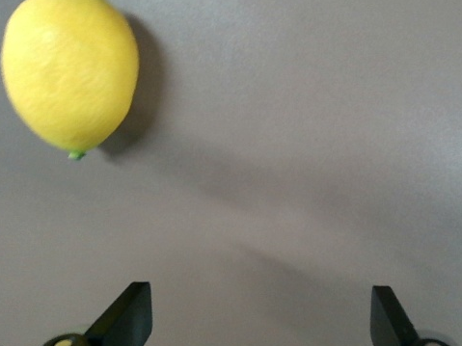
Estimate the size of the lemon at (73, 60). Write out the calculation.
Physical size: about 7.9 cm
Edges: (18, 116), (121, 13)
Size in the image = sqrt((121 - 18)^2 + (116 - 13)^2) = 146 px
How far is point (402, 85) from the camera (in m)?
0.235
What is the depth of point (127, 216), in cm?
25.2
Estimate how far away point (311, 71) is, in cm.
23.4
